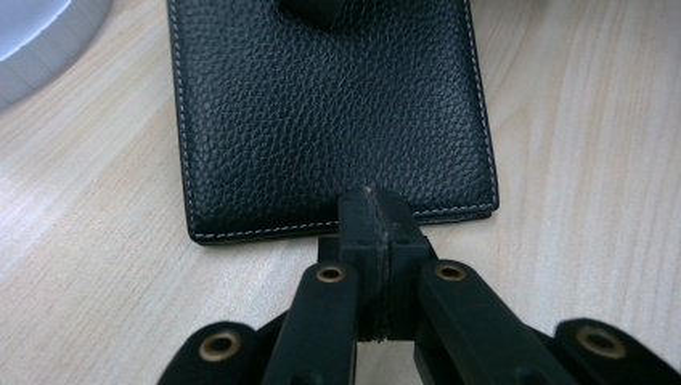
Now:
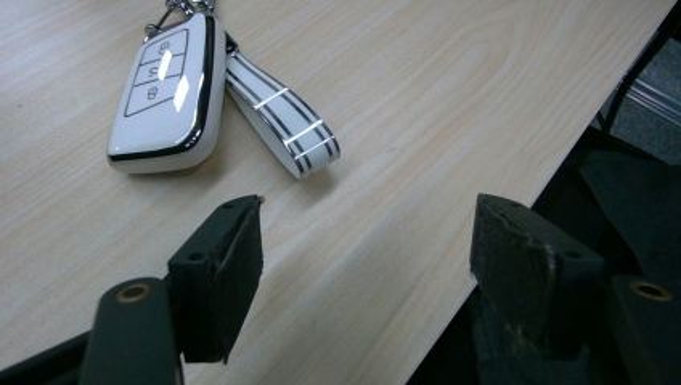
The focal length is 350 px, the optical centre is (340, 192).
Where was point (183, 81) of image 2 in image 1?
out of view
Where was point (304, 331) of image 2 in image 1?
out of view
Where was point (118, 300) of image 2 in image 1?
on the gripper
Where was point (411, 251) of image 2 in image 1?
out of view
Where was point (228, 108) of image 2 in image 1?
out of view
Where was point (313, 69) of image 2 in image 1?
out of view
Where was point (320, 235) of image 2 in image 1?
out of view
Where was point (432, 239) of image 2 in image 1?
out of view
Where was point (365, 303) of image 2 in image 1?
out of view
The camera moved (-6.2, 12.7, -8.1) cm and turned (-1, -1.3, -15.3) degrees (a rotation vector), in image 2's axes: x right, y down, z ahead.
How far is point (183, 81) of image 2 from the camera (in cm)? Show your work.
Same point in image 1: out of view, so can't triangulate
Estimated depth: about 12.6 cm
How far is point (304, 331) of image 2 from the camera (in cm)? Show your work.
Same point in image 1: out of view, so can't triangulate
Estimated depth: about 11.5 cm
